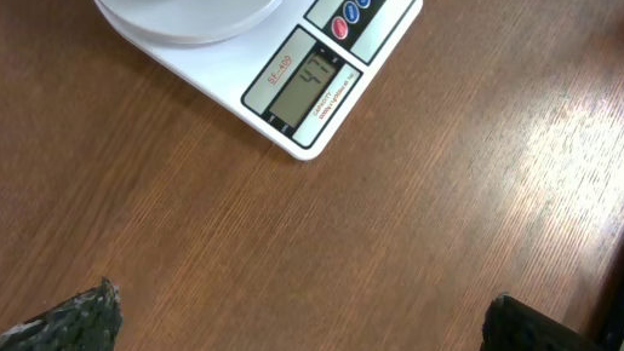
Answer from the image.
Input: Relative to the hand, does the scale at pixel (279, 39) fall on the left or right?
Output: Going by the photo, left.
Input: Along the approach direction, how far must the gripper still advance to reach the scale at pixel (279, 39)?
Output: Something like 20.6 cm.
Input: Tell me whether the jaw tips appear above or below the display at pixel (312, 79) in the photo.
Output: In the photo, the jaw tips are below the display at pixel (312, 79).
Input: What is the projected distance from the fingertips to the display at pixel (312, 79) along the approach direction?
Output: Approximately 19.5 cm.
